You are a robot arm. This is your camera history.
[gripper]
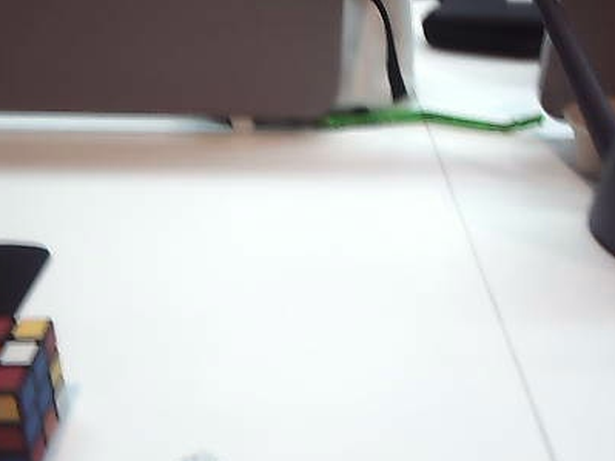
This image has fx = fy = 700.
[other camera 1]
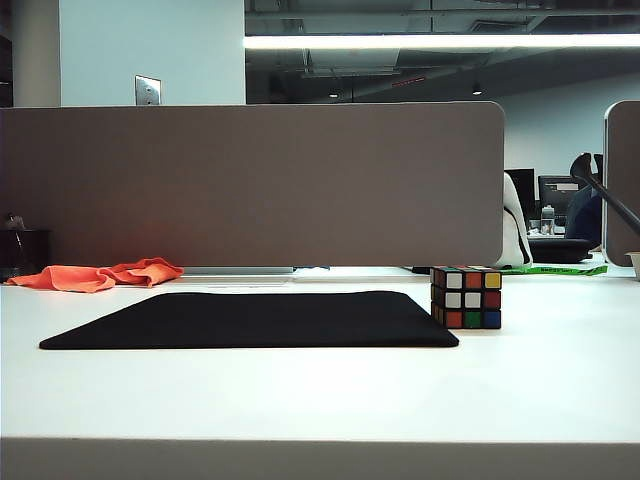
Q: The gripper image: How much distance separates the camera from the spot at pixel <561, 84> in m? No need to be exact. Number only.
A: 0.72
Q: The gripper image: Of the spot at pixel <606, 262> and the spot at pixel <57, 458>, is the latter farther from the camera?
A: no
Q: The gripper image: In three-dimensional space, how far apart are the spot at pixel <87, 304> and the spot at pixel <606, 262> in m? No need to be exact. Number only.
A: 0.38
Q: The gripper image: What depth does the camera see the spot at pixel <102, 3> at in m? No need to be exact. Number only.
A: 0.67
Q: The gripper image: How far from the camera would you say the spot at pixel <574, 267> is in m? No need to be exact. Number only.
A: 0.54
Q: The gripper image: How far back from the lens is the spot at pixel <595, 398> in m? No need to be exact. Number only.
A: 0.42
